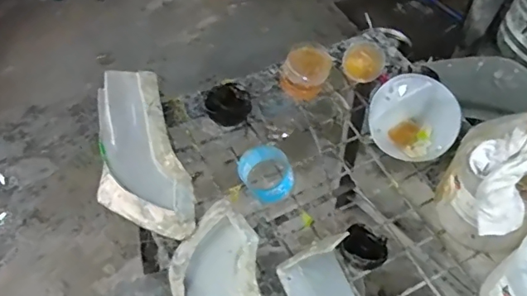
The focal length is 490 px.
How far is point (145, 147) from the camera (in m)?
0.837
